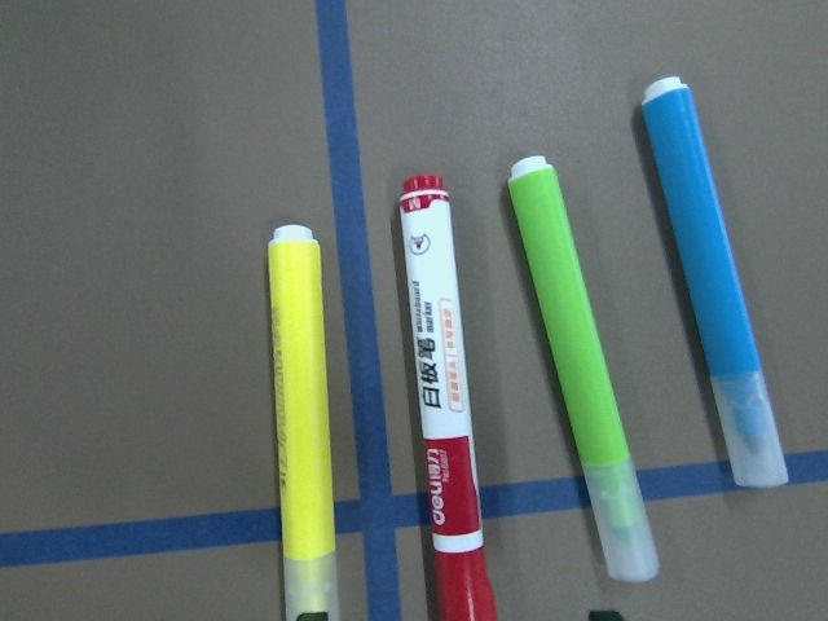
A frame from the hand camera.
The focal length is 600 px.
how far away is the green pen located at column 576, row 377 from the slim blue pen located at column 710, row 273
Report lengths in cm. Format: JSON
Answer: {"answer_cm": 5.5}
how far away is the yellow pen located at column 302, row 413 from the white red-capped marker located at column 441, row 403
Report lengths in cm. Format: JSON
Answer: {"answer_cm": 4.1}
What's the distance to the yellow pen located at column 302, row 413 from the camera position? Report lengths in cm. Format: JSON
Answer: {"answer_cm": 17.7}
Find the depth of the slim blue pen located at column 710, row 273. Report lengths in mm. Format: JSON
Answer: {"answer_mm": 190}
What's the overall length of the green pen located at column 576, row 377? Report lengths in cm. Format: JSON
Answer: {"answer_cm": 13.4}
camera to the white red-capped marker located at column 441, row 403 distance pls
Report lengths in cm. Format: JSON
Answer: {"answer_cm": 17.9}
